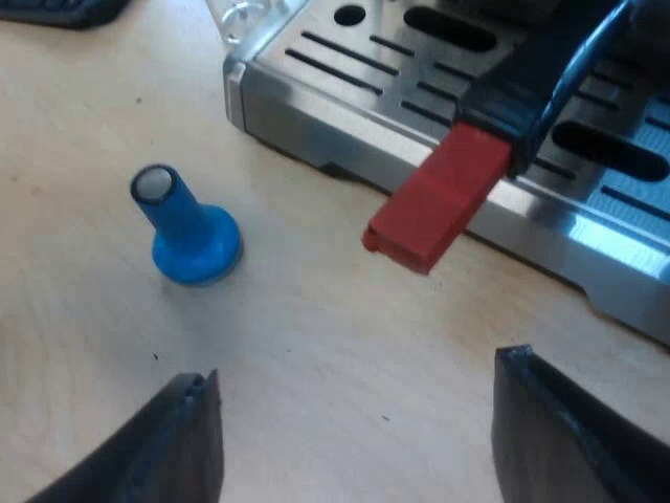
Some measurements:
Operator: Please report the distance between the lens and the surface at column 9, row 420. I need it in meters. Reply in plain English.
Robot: 0.34 m from the camera.
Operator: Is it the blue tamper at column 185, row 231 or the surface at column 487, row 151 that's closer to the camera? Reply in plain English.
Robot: It looks like the surface at column 487, row 151 is nearer.
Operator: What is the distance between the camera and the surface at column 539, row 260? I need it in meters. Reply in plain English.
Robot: Maybe 0.32 m.
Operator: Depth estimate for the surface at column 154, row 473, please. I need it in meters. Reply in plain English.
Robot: Estimated at 0.08 m.
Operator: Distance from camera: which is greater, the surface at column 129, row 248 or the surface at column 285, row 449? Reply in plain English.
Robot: That would be the surface at column 129, row 248.
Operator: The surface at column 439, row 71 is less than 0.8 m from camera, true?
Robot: yes
